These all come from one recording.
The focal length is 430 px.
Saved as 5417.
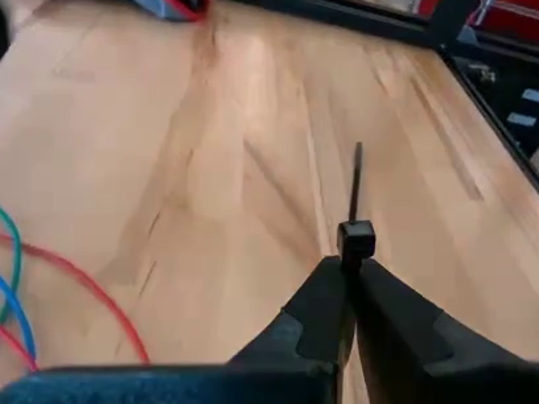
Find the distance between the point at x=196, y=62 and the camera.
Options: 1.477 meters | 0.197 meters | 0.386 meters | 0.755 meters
0.386 meters
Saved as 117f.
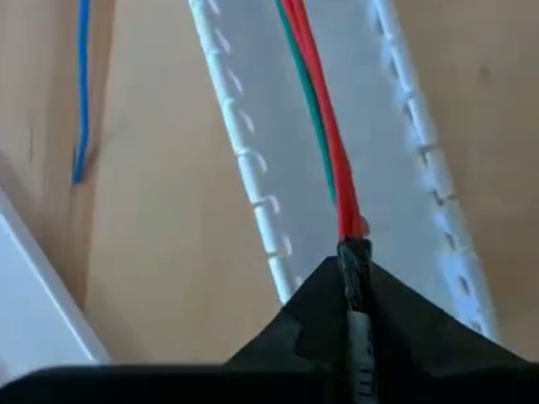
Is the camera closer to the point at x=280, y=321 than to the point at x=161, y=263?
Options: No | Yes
Yes
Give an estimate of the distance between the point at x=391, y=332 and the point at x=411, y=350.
0.008 meters
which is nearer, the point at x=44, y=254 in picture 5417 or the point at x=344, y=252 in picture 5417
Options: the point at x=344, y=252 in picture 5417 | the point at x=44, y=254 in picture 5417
the point at x=344, y=252 in picture 5417
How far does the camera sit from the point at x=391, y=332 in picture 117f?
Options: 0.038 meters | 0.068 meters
0.068 meters
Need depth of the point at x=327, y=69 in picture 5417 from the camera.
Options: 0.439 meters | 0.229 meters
0.439 meters
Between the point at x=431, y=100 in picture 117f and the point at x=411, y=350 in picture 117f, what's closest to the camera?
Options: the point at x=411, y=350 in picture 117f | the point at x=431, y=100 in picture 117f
the point at x=411, y=350 in picture 117f
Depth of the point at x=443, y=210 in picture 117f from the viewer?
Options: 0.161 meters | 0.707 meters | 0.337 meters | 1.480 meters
0.161 meters
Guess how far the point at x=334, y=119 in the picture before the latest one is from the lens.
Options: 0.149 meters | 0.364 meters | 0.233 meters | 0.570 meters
0.364 meters
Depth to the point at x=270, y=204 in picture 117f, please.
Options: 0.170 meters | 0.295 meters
0.170 meters
